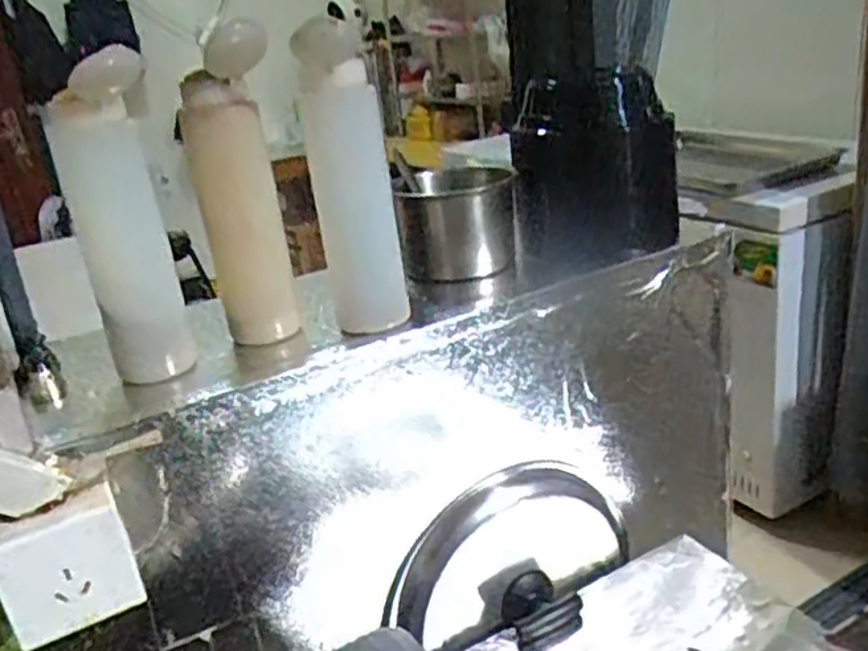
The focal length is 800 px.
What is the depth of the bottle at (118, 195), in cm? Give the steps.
Edge pixels: (88, 55), (148, 384)
Actual size ≈ 25.0 cm
Size in pixels = √((148 − 88)² + (384 − 55)²) = 334 px
Depth = focal length × actual size ÷ size in pixels = 800 × 25.0 ÷ 334 = 59.9 cm
